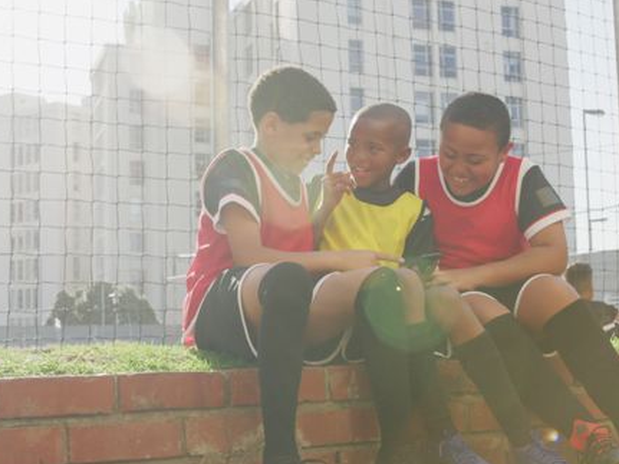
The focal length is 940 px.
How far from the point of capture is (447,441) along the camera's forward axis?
223 cm

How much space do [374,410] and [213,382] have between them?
468 millimetres

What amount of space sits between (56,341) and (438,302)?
6.68 ft

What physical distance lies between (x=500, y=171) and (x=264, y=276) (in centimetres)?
94

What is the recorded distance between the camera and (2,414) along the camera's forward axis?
2.07 meters

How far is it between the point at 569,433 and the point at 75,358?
1323 mm

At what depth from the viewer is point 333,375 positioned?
2.41 metres

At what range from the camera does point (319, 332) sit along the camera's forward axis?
231 cm

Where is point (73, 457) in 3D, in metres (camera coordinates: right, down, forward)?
(-0.52, 0.50, 2.11)

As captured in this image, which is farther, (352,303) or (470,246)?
(470,246)

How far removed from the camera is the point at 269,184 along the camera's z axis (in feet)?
8.08

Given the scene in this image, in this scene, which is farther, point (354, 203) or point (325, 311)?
point (354, 203)

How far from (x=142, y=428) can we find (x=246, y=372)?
28 cm

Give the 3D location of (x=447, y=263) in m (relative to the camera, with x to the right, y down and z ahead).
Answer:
(0.40, 0.09, 2.72)

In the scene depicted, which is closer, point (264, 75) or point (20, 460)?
point (20, 460)

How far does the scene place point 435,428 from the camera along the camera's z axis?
224 cm

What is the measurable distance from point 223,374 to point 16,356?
74cm

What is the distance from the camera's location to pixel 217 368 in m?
2.33

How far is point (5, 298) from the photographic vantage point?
42791 mm

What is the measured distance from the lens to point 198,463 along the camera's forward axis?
2235 millimetres

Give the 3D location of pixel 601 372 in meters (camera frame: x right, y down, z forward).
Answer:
(0.74, 0.36, 2.37)
